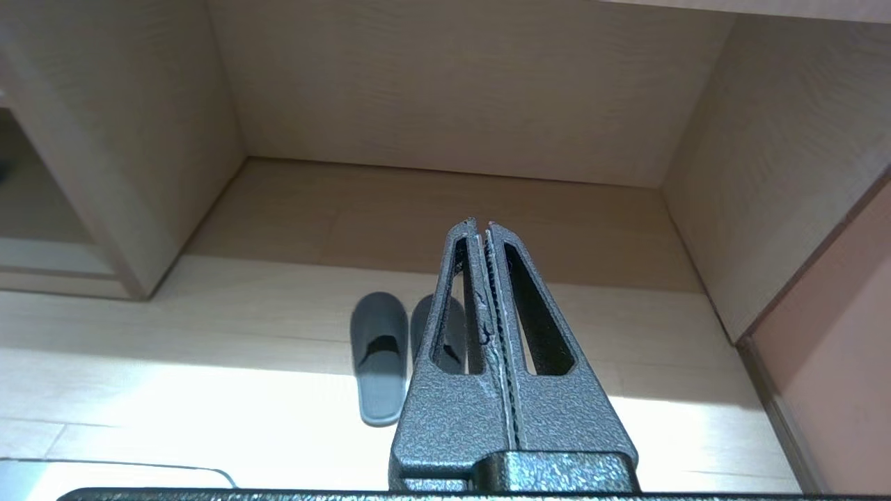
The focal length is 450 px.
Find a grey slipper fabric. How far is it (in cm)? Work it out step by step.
Position in the image: (379, 322)
Endpoints: (379, 292), (379, 426)
Span in the image = 426 - 292 = 134 px
Real span ≈ 25.3 cm
Distance from the camera = focal length * real span / span in the image = 450 * 25.3 / 134 = 85.0 cm
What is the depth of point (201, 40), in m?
0.98
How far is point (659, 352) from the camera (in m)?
0.87
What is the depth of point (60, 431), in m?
0.70
